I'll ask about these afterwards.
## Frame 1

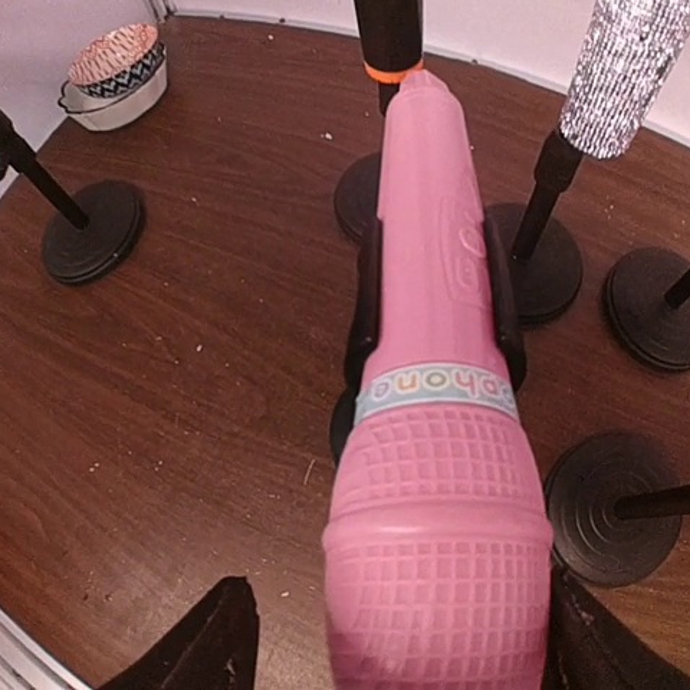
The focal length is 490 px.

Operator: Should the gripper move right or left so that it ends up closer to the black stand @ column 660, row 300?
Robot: right
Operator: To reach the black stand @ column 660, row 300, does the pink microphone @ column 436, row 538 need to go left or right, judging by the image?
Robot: right
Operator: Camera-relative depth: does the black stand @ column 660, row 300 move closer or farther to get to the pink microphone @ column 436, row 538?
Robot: closer
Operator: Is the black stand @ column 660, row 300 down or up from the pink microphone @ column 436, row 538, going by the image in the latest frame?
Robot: up
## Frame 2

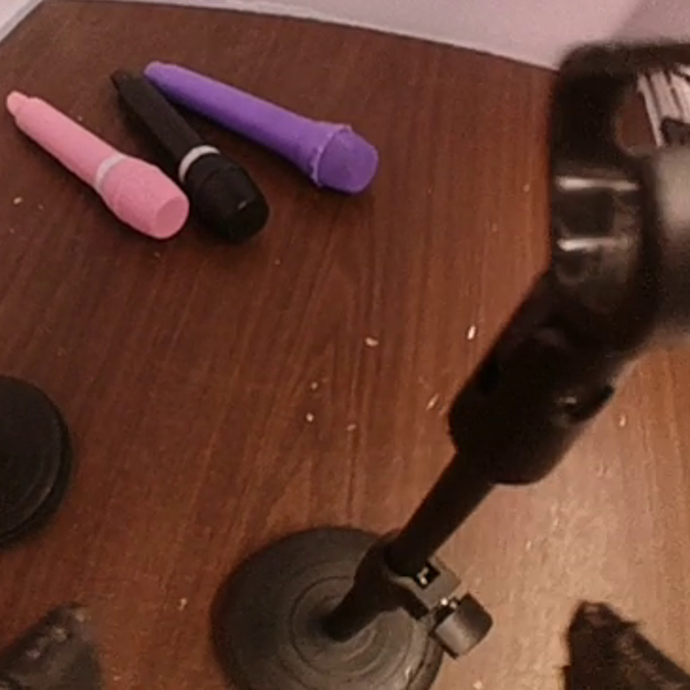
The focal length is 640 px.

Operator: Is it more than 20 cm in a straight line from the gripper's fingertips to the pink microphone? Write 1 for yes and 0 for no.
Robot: 1
